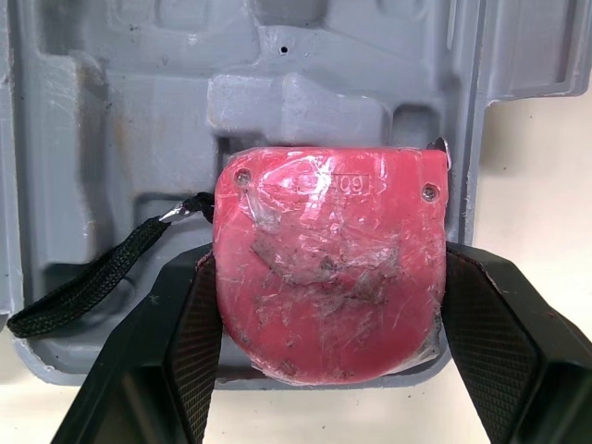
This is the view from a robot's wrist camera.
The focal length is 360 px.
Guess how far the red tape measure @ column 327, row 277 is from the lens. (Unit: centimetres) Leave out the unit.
8.3
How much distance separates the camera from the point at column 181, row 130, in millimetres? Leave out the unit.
101
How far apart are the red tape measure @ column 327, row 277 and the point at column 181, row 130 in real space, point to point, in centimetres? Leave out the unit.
5.8
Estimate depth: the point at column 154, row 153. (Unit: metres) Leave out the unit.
0.101
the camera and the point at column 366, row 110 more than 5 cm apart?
Yes
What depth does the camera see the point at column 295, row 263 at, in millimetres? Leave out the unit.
83
